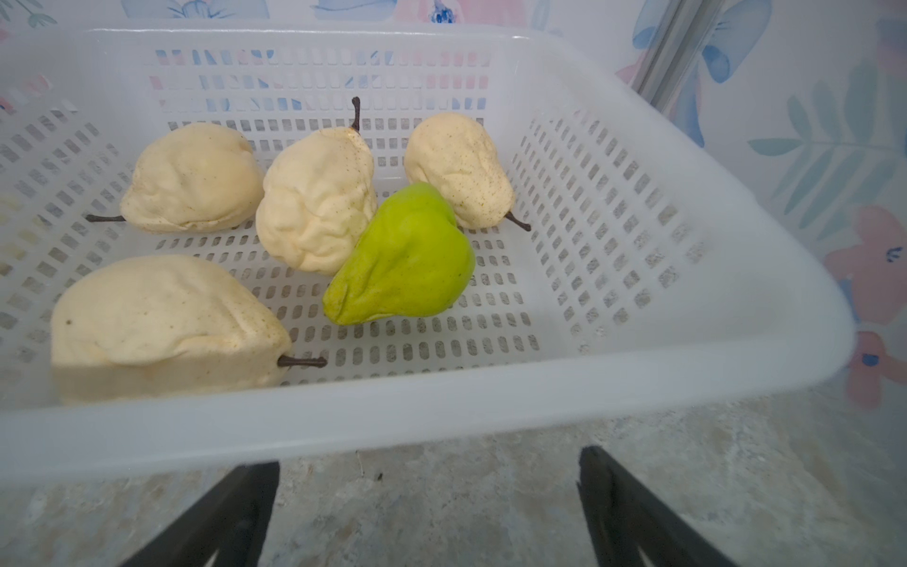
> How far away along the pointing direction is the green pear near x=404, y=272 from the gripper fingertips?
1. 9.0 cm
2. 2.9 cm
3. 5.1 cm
1
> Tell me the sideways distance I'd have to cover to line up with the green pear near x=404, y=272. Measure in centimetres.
1.7 cm to the left.
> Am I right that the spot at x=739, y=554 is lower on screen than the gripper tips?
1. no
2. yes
2
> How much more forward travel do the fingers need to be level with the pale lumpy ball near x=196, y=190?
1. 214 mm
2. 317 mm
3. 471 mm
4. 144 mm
4
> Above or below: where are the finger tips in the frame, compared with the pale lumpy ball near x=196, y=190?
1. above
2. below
2
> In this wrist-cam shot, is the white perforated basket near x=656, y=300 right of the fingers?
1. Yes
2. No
1
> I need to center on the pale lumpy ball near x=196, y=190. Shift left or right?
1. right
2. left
2
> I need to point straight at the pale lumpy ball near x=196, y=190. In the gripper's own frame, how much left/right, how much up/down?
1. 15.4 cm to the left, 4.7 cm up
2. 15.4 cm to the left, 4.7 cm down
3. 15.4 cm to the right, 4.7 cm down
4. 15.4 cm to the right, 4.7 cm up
1
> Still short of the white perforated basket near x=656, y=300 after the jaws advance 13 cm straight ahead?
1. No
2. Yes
1
